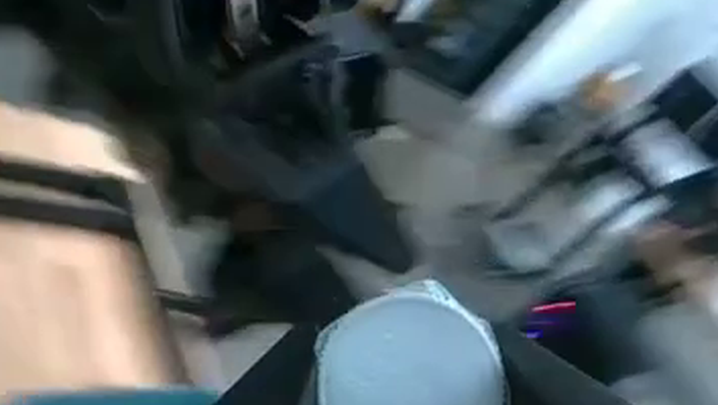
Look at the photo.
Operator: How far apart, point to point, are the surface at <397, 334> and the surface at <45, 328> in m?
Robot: 0.58 metres
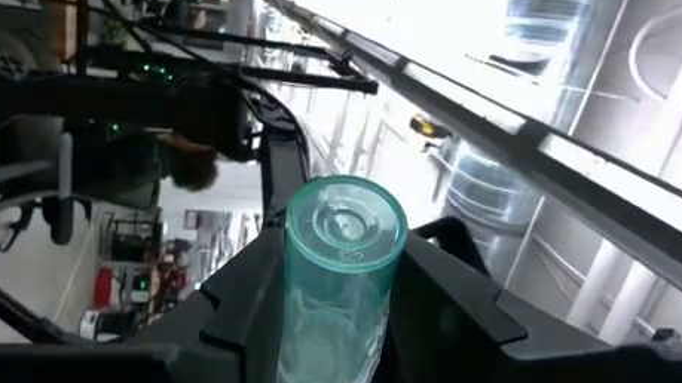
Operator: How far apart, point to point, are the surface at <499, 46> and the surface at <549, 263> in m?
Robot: 1.26 metres
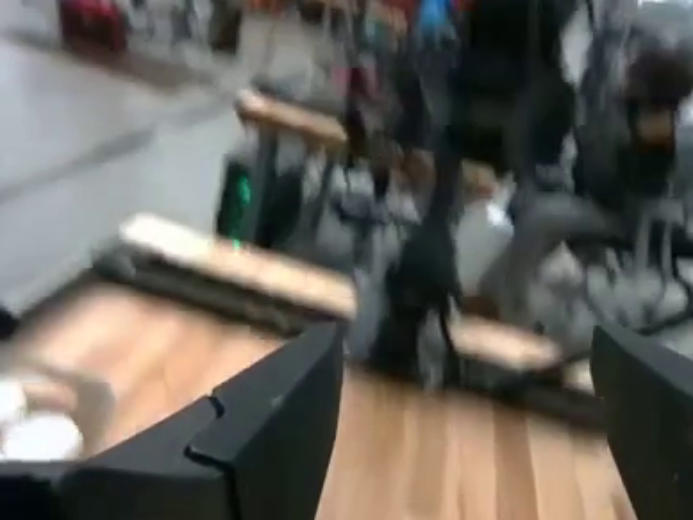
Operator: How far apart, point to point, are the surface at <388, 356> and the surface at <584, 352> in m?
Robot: 0.23 metres
